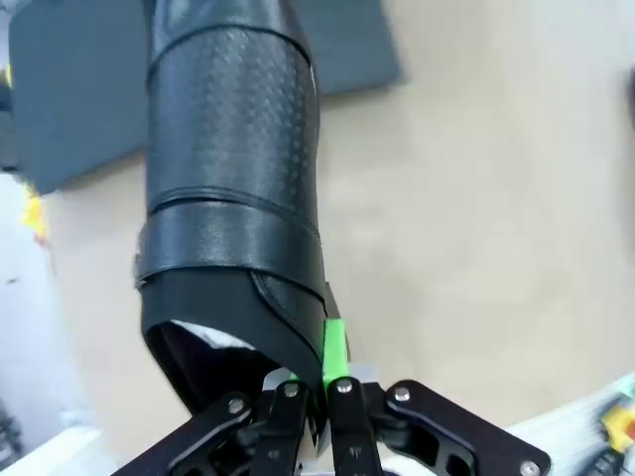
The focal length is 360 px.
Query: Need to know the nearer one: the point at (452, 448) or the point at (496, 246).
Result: The point at (452, 448).
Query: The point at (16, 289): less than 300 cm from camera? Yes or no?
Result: Yes.
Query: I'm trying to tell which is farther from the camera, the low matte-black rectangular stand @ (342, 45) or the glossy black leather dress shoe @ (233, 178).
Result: The low matte-black rectangular stand.
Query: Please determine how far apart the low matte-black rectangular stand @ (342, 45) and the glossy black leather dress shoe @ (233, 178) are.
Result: 25.2 cm.
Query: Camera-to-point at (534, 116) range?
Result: 35.2 cm.
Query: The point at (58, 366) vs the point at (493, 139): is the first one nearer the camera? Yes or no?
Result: No.
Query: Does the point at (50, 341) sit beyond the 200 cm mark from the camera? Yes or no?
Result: No.
